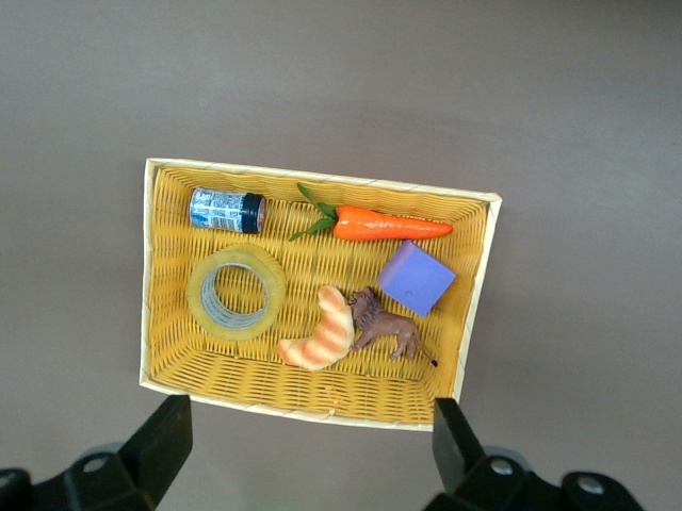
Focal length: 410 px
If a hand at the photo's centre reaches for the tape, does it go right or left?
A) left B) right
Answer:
A) left
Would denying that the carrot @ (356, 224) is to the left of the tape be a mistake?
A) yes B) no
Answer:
B) no
